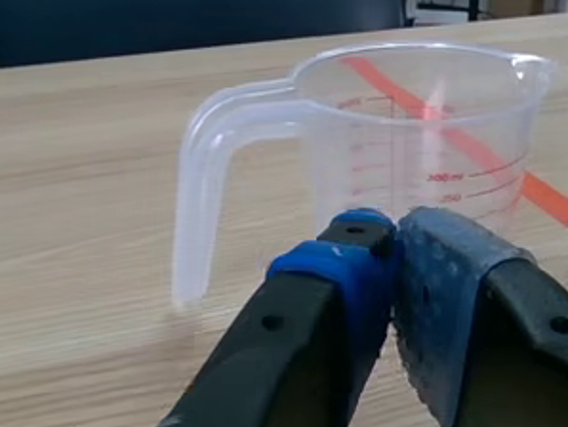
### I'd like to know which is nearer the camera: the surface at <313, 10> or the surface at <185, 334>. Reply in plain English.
The surface at <185, 334> is closer to the camera.

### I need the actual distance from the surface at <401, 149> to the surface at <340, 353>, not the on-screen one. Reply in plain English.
About 15.8 cm.

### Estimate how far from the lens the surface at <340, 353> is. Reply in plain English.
Maybe 10.2 cm.

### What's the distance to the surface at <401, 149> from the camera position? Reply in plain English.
Depth: 25.1 cm.

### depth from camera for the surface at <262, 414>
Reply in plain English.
Estimated at 7.5 cm.

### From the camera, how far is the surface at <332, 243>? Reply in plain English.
Looks like 10.9 cm.

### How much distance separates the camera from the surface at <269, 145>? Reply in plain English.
About 45.5 cm.

